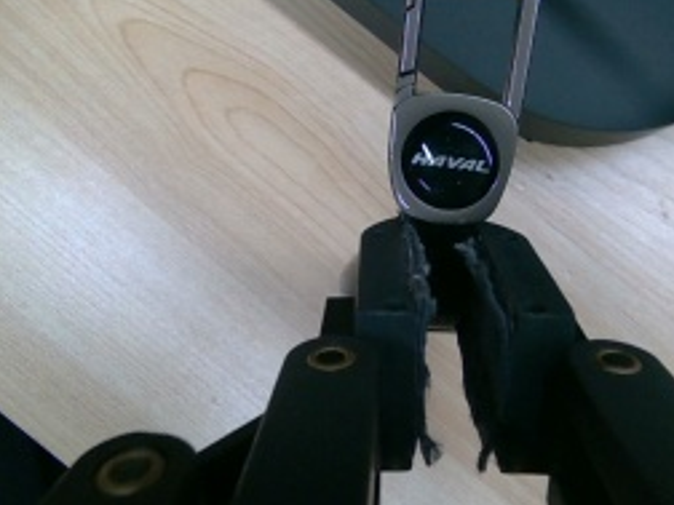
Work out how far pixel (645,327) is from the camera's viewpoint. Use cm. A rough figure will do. 21 centimeters
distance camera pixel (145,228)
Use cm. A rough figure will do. 22 centimeters
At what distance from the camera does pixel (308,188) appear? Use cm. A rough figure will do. 22 centimeters
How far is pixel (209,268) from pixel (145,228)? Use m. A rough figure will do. 0.03 meters
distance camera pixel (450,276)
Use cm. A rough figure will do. 9 centimeters
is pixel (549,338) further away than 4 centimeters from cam yes
